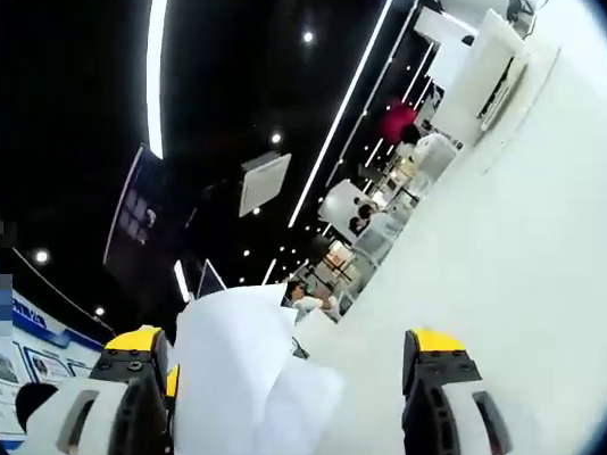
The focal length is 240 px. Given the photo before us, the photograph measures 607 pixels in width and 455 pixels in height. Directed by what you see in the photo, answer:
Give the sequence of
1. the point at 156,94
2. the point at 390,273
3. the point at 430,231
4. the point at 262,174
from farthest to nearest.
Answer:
1. the point at 262,174
2. the point at 156,94
3. the point at 390,273
4. the point at 430,231

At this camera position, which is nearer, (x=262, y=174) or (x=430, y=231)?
(x=430, y=231)

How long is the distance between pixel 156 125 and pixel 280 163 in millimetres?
2090

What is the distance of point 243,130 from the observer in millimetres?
2811

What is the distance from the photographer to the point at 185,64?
5.364ft

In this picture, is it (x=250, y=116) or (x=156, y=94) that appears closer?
(x=156, y=94)

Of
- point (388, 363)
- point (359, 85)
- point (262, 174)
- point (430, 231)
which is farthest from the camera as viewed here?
point (359, 85)

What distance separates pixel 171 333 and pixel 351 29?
22.170ft

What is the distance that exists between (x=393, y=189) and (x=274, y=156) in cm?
182.5

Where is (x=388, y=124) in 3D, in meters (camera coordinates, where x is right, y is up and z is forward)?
(1.132, 1.337, 2.806)

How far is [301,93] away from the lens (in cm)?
307.1

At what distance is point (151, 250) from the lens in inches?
28.83

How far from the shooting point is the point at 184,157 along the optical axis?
94.23 inches

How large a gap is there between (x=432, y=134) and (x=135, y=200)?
254.5 cm

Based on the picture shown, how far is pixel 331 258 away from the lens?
15.875 ft

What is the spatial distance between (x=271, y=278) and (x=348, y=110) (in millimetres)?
3980

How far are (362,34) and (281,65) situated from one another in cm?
175.5

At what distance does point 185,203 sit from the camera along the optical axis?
678 millimetres

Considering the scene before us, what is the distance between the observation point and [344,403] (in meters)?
0.178

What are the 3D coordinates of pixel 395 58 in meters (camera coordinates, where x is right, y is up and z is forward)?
(2.097, 3.667, 4.021)

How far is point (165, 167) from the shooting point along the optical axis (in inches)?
26.21

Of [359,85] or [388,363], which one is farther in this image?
[359,85]

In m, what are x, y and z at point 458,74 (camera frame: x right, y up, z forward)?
(0.415, 0.392, 0.430)
